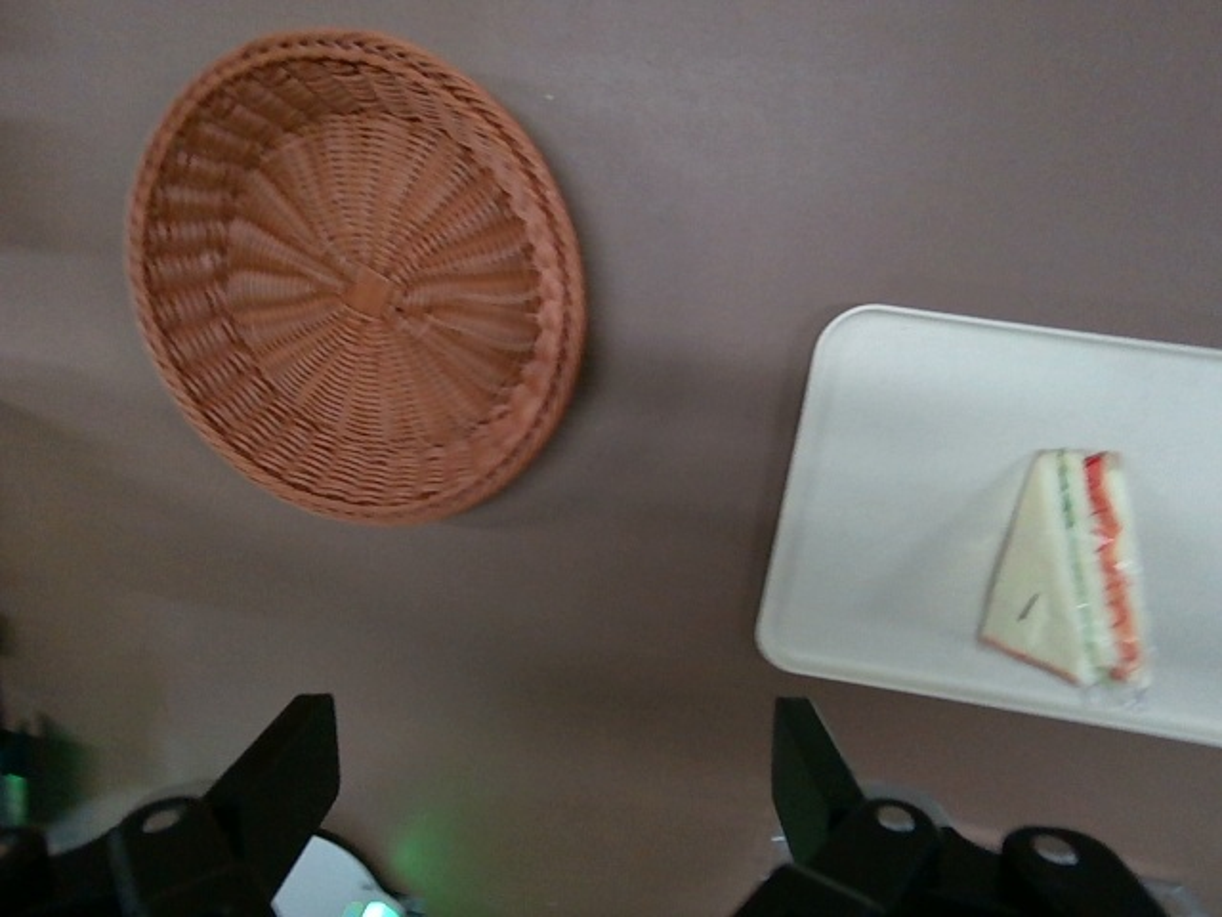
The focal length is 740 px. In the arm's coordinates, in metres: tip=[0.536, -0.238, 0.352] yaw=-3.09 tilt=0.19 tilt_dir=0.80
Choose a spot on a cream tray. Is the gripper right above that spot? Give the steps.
Cream tray: at (896, 499)
Spot straight below the gripper: (669, 393)
Offset right in the image ~ 0.154 m
Offset up in the image ~ -0.069 m
Image right, in the arm's axes = (cos(yaw), sin(yaw)) = (cos(-3.09), sin(-3.09)) = (-0.999, -0.052)
Image up, in the arm's axes = (-sin(yaw), cos(yaw)) = (0.052, -0.999)
Move = offset right * image right + offset up * image up = 0.154 * (-0.999, -0.052) + (-0.069) * (0.052, -0.999) = (-0.157, 0.061) m
New position = tip + move = (0.536, -0.238) + (-0.157, 0.061) = (0.379, -0.177) m
Distance to move = sqrt((-0.157)**2 + 0.061**2) = 0.168 m
Lined up (within 0.02 m)? 0.168 >= 0.02, so no
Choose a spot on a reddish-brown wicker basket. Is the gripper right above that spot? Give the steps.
Reddish-brown wicker basket: at (352, 268)
Spot straight below the gripper: (669, 393)
Offset right in the image ~ -0.208 m
Offset up in the image ~ 0.083 m
Image right, in the arm's axes = (cos(yaw), sin(yaw)) = (cos(-3.09), sin(-3.09)) = (-0.999, -0.052)
Image up, in the arm's axes = (-sin(yaw), cos(yaw)) = (0.052, -0.999)
Move = offset right * image right + offset up * image up = -0.208 * (-0.999, -0.052) + 0.083 * (0.052, -0.999) = (0.212, -0.072) m
New position = tip + move = (0.536, -0.238) + (0.212, -0.072) = (0.748, -0.310) m
Distance to move = sqrt(0.212**2 + (-0.072)**2) = 0.224 m
Lined up (within 0.02 m)? 0.224 >= 0.02, so no
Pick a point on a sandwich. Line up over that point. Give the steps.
Sandwich: at (1074, 568)
Spot straight below the gripper: (669, 393)
Offset right in the image ~ 0.246 m
Offset up in the image ~ -0.089 m
Image right, in the arm's axes = (cos(yaw), sin(yaw)) = (cos(-3.09), sin(-3.09)) = (-0.999, -0.052)
Image up, in the arm's axes = (-sin(yaw), cos(yaw)) = (0.052, -0.999)
Move = offset right * image right + offset up * image up = 0.246 * (-0.999, -0.052) + (-0.089) * (0.052, -0.999) = (-0.250, 0.076) m
New position = tip + move = (0.536, -0.238) + (-0.250, 0.076) = (0.286, -0.162) m
Distance to move = sqrt((-0.250)**2 + 0.076**2) = 0.261 m
Lined up to begin with (within 0.02 m)? 0.261 >= 0.02, so no
